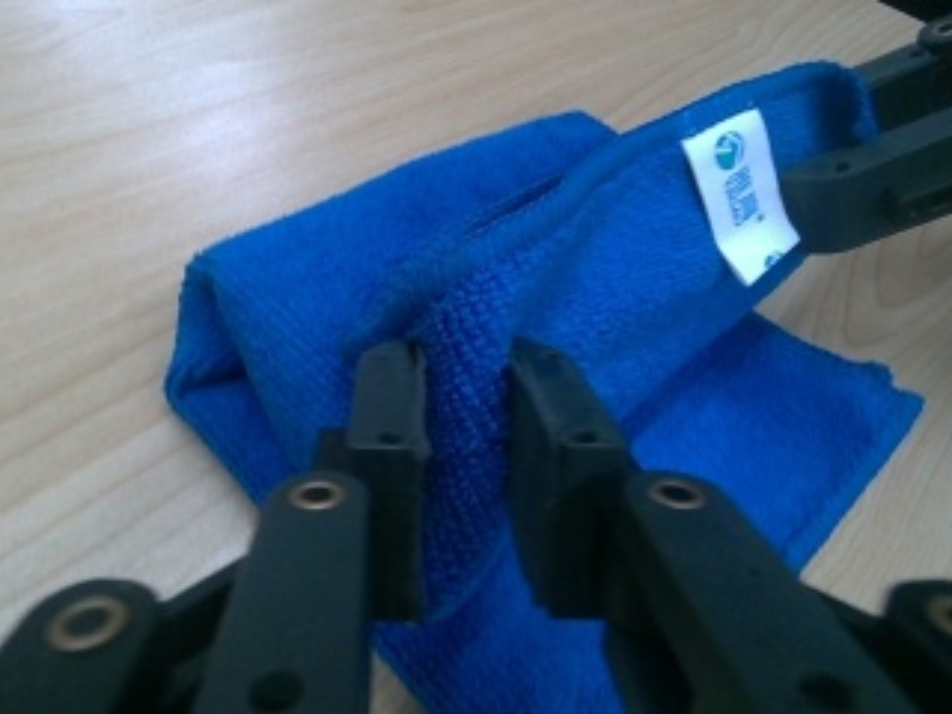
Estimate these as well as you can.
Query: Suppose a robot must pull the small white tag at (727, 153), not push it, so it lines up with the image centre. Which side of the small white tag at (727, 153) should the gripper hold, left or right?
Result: left
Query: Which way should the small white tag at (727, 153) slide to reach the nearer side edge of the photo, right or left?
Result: right
